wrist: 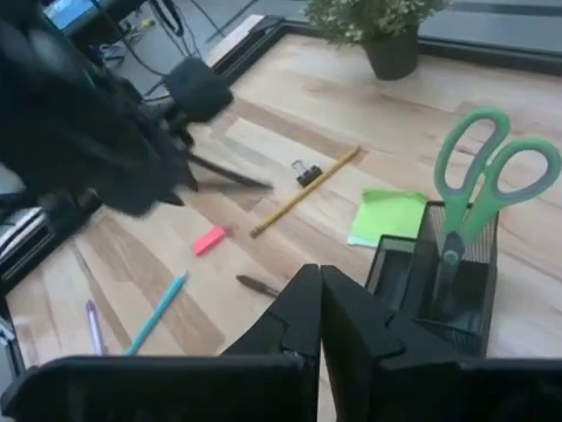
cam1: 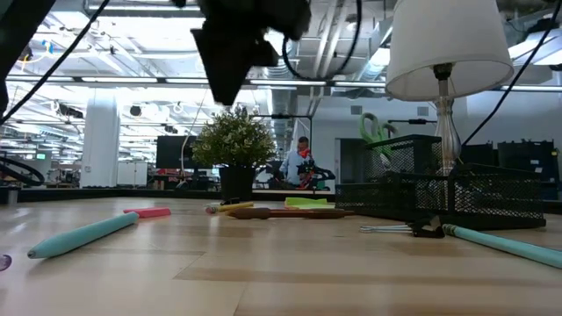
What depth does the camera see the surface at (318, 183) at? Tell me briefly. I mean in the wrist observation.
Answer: The camera is 50.9 centimetres from the surface at (318, 183).
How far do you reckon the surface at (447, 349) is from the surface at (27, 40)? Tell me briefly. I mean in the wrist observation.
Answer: Roughly 23.2 centimetres.
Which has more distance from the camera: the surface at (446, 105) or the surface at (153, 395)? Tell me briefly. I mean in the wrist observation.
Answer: The surface at (446, 105), I'd say.
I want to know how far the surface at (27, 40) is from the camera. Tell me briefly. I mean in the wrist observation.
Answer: Close to 19.3 centimetres.
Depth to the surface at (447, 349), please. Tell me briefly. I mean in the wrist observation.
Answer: Maybe 6.1 centimetres.
